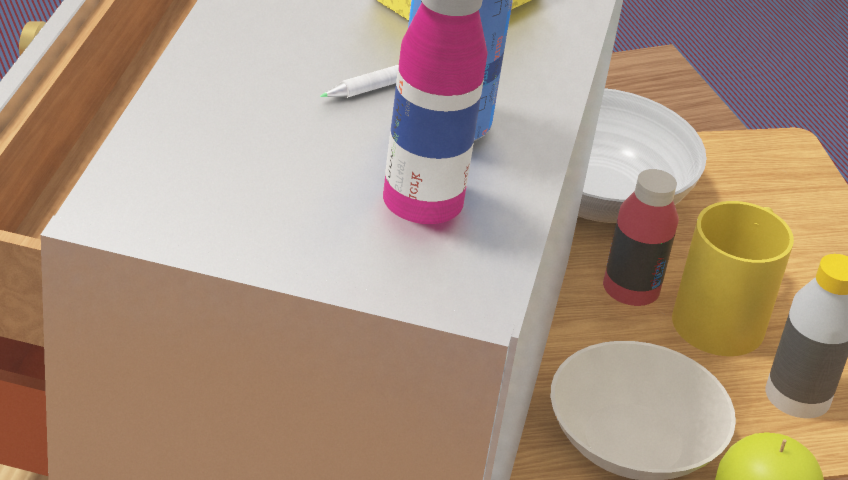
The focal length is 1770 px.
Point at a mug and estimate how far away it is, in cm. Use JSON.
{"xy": [729, 285], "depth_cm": 130.9}
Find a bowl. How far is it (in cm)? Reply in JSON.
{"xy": [642, 409], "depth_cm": 128.9}
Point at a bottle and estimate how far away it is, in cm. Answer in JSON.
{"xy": [813, 344], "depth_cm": 126.4}
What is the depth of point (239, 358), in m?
0.894
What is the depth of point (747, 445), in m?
1.194
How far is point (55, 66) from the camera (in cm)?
104.8
